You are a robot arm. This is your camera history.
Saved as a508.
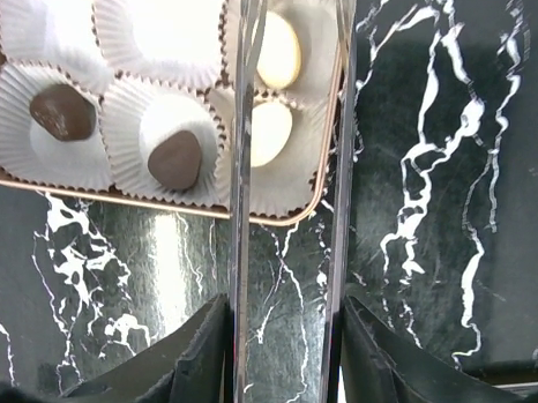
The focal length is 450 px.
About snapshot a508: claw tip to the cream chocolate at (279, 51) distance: 6.1 inches.
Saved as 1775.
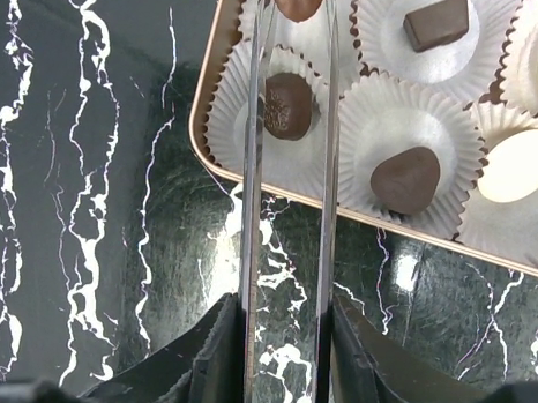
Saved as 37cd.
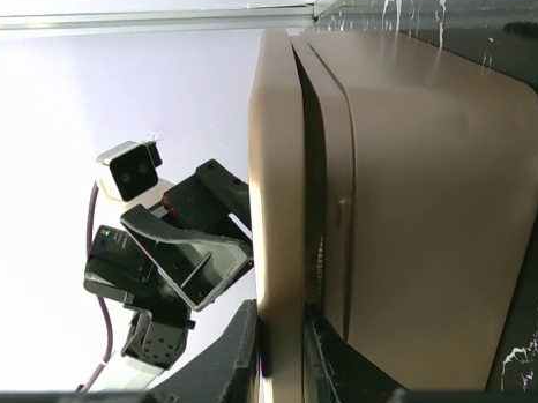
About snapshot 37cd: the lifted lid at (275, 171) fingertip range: 2.3 inches.
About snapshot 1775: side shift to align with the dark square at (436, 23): 2.7 inches to the right.
